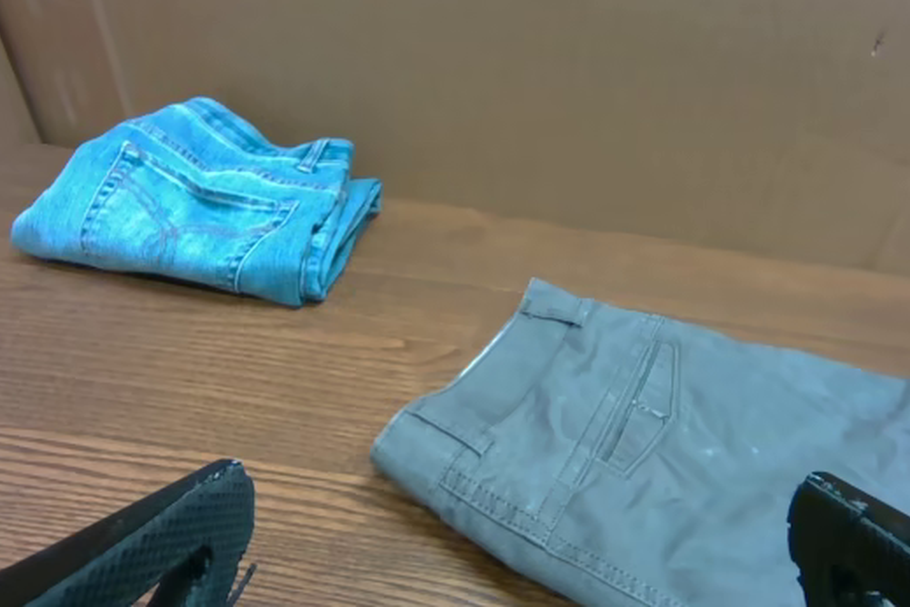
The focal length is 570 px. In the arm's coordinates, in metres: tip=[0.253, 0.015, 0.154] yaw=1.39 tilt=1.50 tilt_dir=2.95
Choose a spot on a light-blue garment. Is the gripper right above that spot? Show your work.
Light-blue garment: at (186, 202)
Where the gripper would land: below the picture
Error right in the picture: about -0.250 m
Error up in the picture: about 0.351 m
Picture right, in the arm's axes = (cos(yaw), sin(yaw)) = (cos(1.39), sin(1.39)) = (0.180, 0.984)
Picture up, in the arm's axes = (-sin(yaw), cos(yaw)) = (-0.984, 0.180)
Move = error right * picture right + error up * picture up = -0.250 * (0.180, 0.984) + 0.351 * (-0.984, 0.180) = (-0.390, -0.183) m
Target = tip + move = (0.253, 0.015) + (-0.390, -0.183) = (-0.137, -0.168) m
Distance to move = sqrt((-0.390)^2 + (-0.183)^2) = 0.431 m
Lined up (within 0.02 m)? 0.431 >= 0.02, so no
